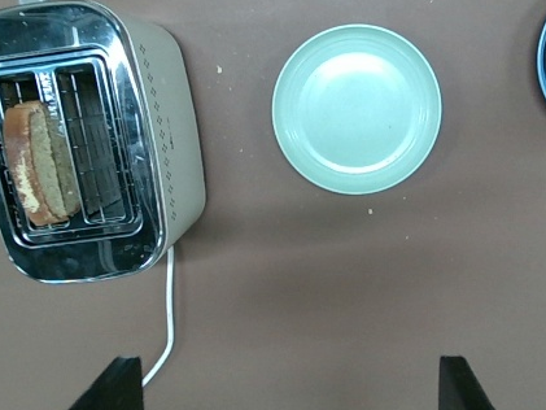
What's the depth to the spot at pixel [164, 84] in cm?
51 centimetres.

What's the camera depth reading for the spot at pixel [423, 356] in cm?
67 centimetres.

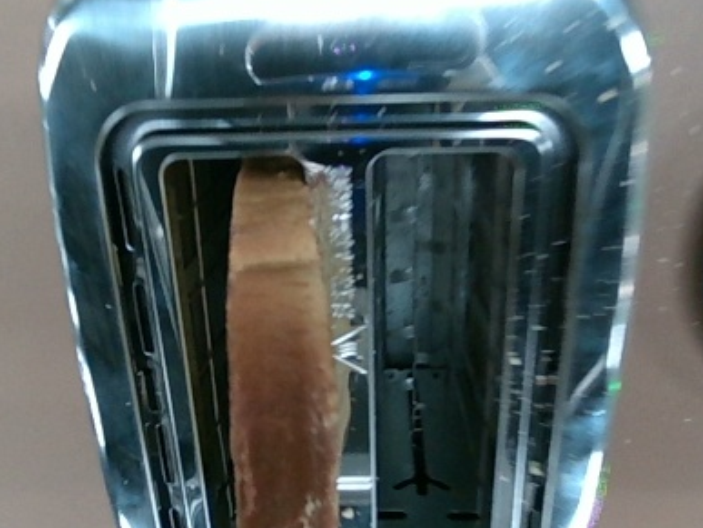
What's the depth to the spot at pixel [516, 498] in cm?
21 centimetres.

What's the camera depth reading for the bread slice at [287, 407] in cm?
13 centimetres.

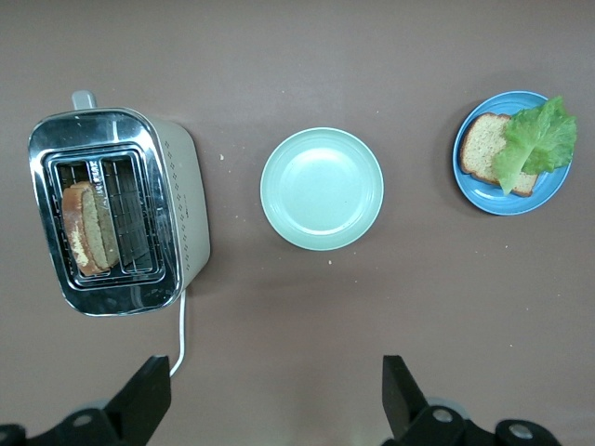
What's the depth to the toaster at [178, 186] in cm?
46 centimetres.

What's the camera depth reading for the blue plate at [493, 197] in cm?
61 centimetres.

